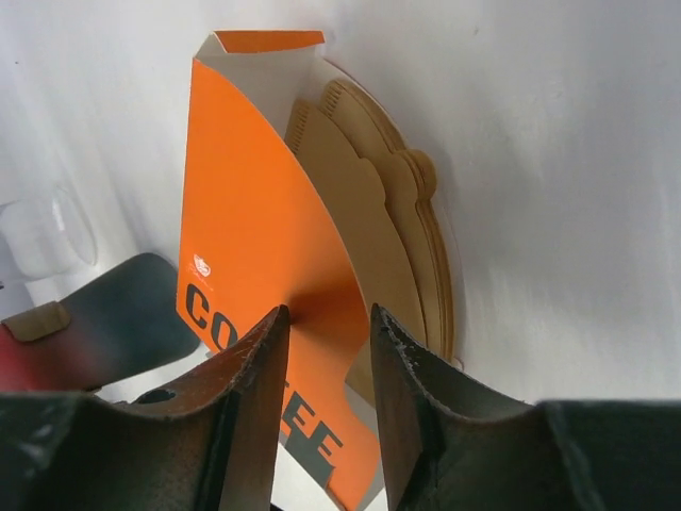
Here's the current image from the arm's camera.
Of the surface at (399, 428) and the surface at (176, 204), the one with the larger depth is the surface at (176, 204).
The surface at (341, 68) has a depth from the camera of 6.3in.
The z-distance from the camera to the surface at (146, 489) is 1.7in.
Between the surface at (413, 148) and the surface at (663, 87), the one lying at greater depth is the surface at (413, 148).
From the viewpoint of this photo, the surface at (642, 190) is 4.5in away.
